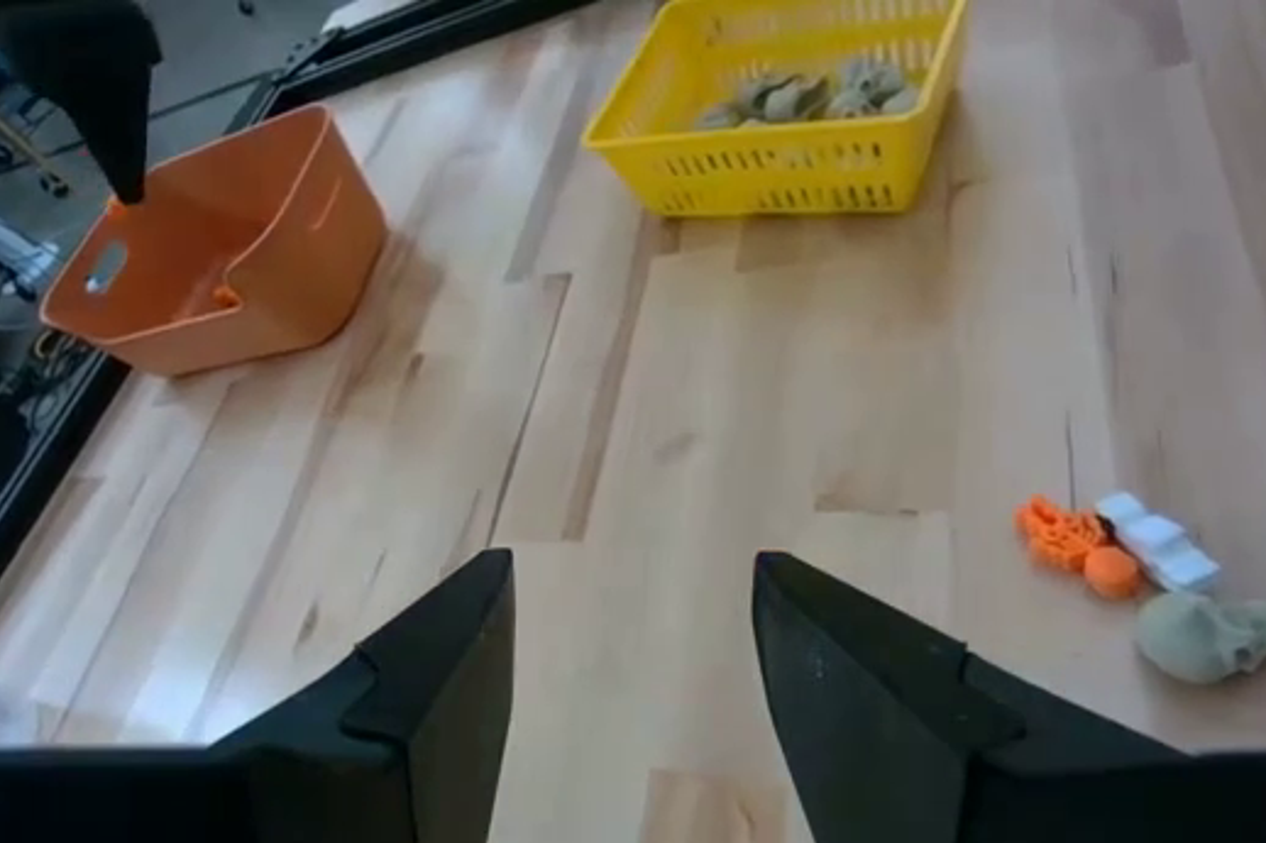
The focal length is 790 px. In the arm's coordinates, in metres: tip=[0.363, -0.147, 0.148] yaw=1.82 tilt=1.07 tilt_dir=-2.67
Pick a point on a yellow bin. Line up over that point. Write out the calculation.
Yellow bin: pixel (832, 167)
Where the gripper would land: (811, 837)
Offset right in the image ≈ 0.060 m
Offset up in the image ≈ 0.235 m
Image right, in the arm's axes = (cos(yaw), sin(yaw)) = (cos(1.82), sin(1.82)) = (-0.247, 0.969)
Image up, in the arm's axes = (-sin(yaw), cos(yaw)) = (-0.969, -0.247)
Move = offset right × image right + offset up × image up = 0.060 × (-0.247, 0.969) + 0.235 × (-0.969, -0.247) = (-0.243, 0.000) m
New position = tip + move = (0.363, -0.147) + (-0.243, 0.000) = (0.120, -0.147) m
Distance to move = √((-0.243)² + 0.000²) = 0.243 m
Lined up already (within 0.02 m)? 0.243 ≥ 0.02, so no
